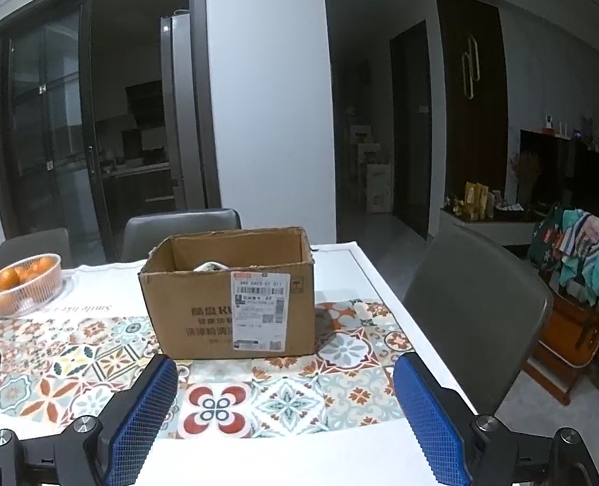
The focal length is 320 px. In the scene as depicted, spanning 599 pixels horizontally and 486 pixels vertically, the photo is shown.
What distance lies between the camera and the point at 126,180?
11.064 ft

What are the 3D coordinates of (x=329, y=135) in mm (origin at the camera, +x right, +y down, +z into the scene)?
(153, -546, 1582)

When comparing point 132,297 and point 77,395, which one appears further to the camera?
point 132,297

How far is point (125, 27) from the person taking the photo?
256.9cm

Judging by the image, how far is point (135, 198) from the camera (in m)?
3.437

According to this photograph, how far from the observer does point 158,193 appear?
11.326 ft

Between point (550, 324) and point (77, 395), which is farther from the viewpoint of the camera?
point (550, 324)

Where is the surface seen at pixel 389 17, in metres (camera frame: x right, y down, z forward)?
(1.023, -2.524, 2.878)

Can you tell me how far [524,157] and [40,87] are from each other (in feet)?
11.759

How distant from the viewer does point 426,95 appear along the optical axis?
8.738 ft

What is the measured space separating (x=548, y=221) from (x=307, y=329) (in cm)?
125.7

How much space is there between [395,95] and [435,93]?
3.051 feet

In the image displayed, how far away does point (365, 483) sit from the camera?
25.8 cm

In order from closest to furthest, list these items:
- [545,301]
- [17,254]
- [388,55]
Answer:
[545,301] < [17,254] < [388,55]

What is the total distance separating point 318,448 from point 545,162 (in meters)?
3.277

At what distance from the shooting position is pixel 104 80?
304.5cm

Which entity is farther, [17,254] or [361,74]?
[361,74]

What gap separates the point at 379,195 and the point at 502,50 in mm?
2219

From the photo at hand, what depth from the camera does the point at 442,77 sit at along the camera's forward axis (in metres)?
2.247

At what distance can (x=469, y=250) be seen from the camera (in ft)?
1.766

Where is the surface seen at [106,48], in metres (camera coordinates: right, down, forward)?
(-2.216, -2.357, 2.816)

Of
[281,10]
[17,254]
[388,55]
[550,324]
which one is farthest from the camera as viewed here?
[388,55]

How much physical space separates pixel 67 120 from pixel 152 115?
208.6 centimetres
